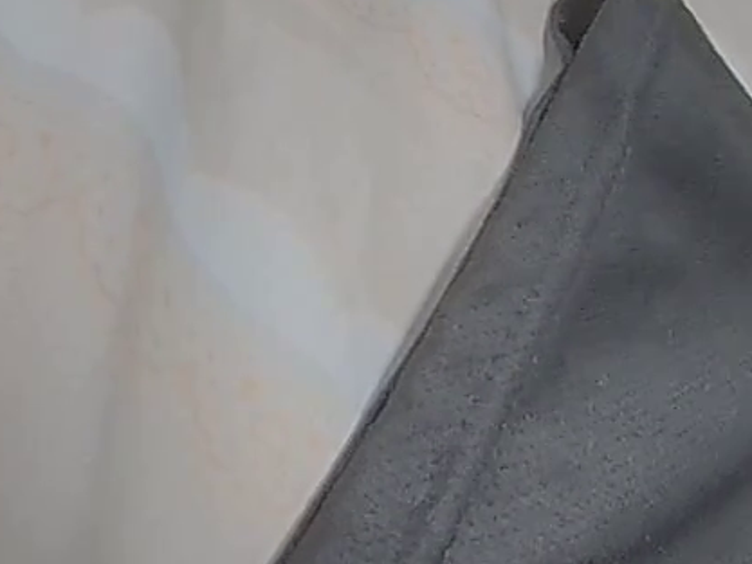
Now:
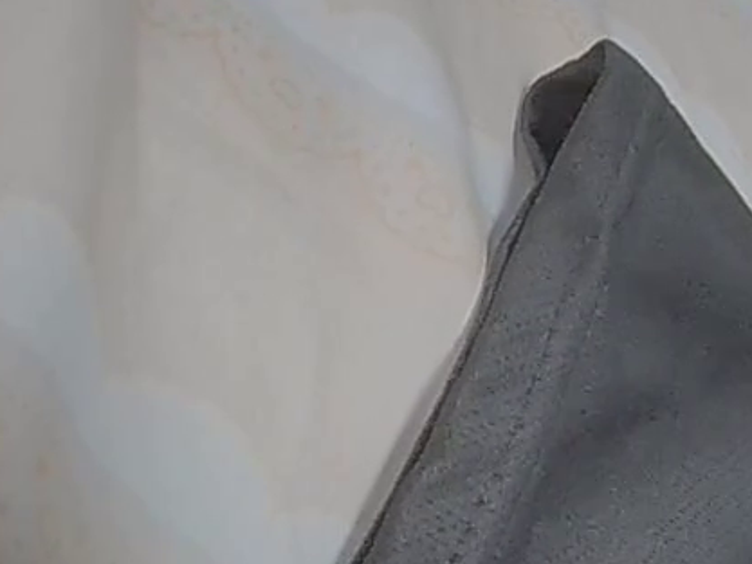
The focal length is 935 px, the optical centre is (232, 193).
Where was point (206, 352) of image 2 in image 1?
[277, 165]
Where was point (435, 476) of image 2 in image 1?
[478, 286]
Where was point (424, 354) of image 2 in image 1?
[467, 197]
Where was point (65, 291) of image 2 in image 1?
[160, 96]
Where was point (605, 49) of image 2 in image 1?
out of view
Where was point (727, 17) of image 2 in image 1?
out of view
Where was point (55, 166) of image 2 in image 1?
out of view
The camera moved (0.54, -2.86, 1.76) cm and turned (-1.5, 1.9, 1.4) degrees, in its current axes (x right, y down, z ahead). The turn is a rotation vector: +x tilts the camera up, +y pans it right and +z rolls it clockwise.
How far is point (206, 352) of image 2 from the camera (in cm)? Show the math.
In image 1: (277, 165)
Lens distortion: small
Without the rotation = (277, 165) rotated by (1.5, -1.9, -1.4) degrees = (245, 140)
Disparity in y = 140 − 352 = -212 px
Pixels from centre = 140 − 193 = -53 px
Depth = (focal length × move down − pixels from centre × move ahead) ÷ disparity = (935 × (-2.86) − (-53) × 1.76) ÷ (-212) = (-2674.1 − (-93.28)) ÷ (-212) = -2580.82 ÷ (-212) = 12.2 cm
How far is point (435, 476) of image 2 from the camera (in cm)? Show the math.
In image 1: (478, 286)
Lens distortion: too large to triangulate
Depth ≈ 12.1 cm
